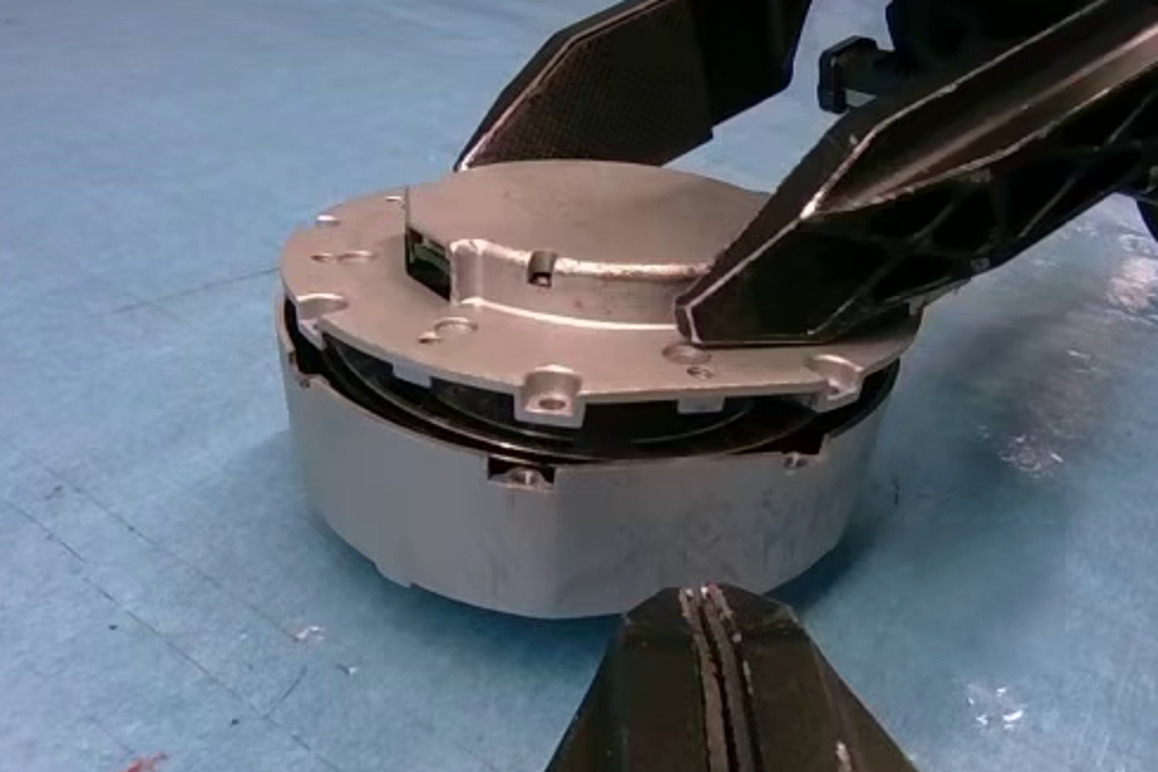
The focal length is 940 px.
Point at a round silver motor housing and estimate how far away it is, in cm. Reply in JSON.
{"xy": [512, 285], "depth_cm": 11.5}
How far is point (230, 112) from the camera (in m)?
0.305
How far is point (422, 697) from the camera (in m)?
0.127
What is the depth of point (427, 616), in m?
0.138
